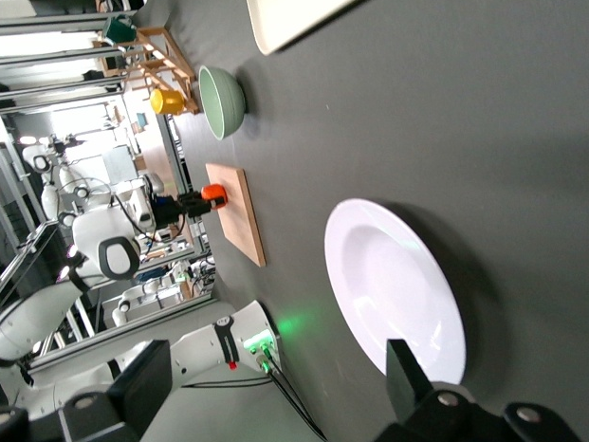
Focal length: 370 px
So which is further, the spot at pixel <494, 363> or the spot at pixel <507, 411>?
That would be the spot at pixel <494, 363>.
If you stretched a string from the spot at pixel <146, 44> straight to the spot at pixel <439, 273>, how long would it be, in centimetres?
Looks like 108.3 centimetres.
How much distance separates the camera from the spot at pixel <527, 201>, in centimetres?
24.7 centimetres.
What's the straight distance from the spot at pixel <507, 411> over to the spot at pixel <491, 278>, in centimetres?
Somewhere around 22.0 centimetres.
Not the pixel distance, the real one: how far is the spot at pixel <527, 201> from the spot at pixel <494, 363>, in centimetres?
Best guess: 15.6 centimetres.
